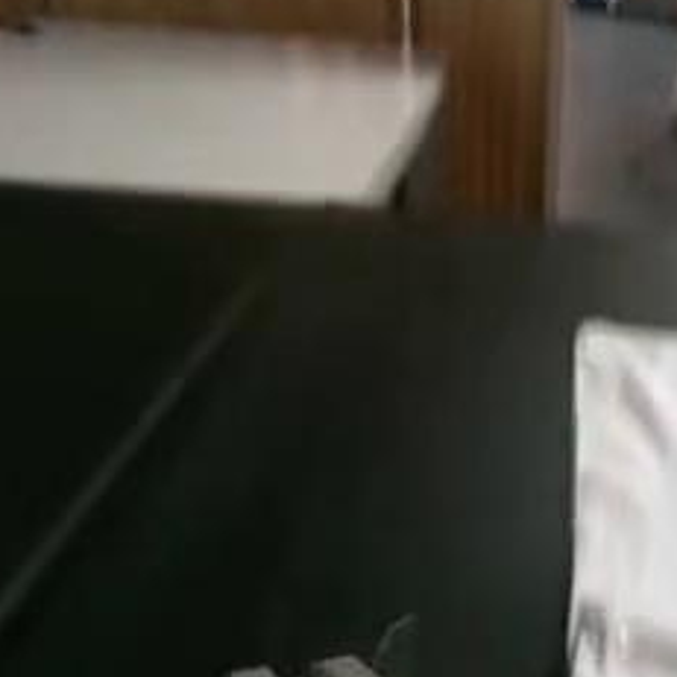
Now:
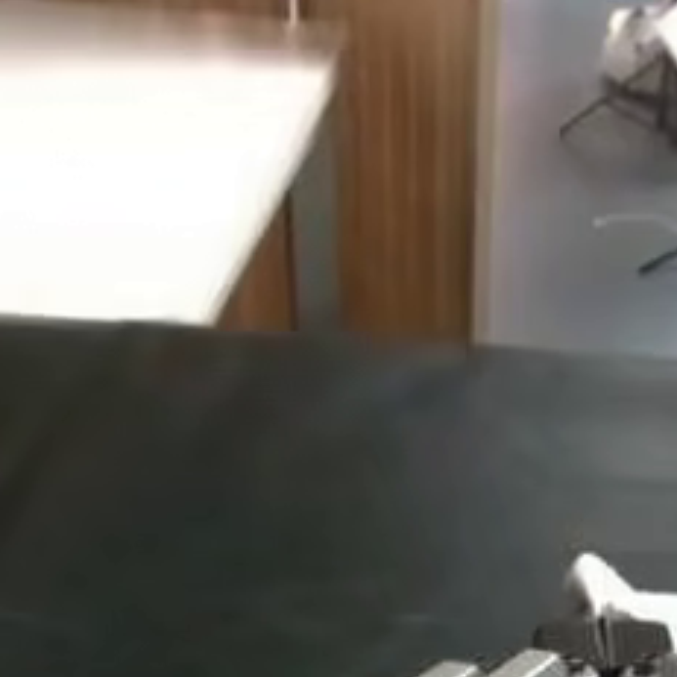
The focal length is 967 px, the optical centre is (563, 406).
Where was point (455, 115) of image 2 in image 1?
[531, 112]
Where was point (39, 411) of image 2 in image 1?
[290, 237]
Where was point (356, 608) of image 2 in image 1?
[468, 313]
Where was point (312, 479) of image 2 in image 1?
[443, 268]
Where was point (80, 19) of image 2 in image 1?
[259, 45]
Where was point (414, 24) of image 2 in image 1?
[502, 46]
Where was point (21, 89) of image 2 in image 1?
[231, 88]
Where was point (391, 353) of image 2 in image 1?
[486, 220]
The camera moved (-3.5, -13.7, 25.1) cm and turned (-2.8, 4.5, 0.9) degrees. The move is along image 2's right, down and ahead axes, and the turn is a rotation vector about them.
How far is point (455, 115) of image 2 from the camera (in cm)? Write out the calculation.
In image 1: (531, 112)
Lens distortion: small
Without the rotation = (531, 112) rotated by (2.8, -4.5, -0.9) degrees = (448, 59)
Shift in y = 59 − 115 = -56 px
Pixels from centre = 59 − 406 = -347 px
Depth = (focal length × move down − pixels from centre × move ahead) / shift = (967 × (-13.7) − (-347) × 25.1) / (-56) = (-13247.9 − (-8709.7)) / (-56) = -4538.2 / (-56) = 81.0 cm
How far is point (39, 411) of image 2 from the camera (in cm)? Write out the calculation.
In image 1: (290, 237)
Lens distortion: small
Without the rotation = (290, 237) rotated by (2.8, -4.5, -0.9) degrees = (200, 188)
Shift in y = 188 − 411 = -223 px
Pixels from centre = 188 − 406 = -218 px
Depth = (focal length × move down − pixels from centre × move ahead) / shift = (967 × (-13.7) − (-218) × 25.1) / (-223) = (-13247.9 − (-5471.8)) / (-223) = -7776.1 / (-223) = 34.9 cm
